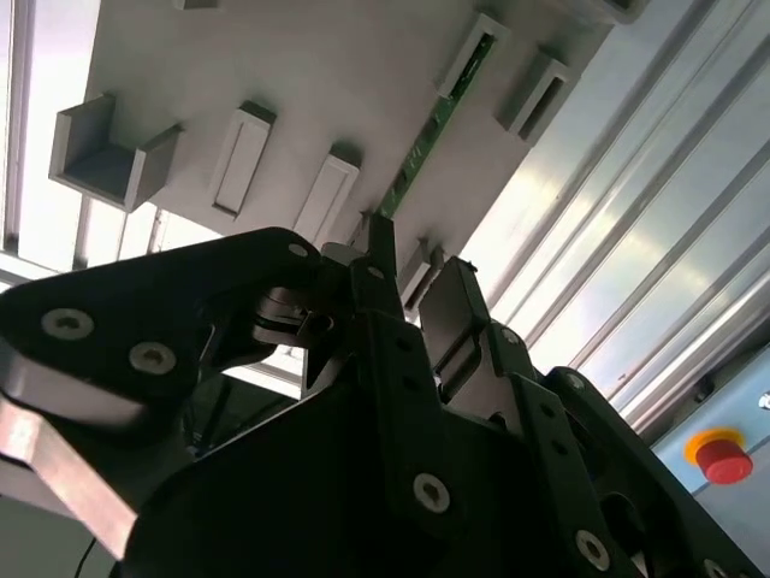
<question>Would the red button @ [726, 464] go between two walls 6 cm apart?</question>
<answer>Yes</answer>
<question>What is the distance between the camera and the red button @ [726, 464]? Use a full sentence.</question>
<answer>The red button @ [726, 464] is at a depth of 29.7 cm.</answer>
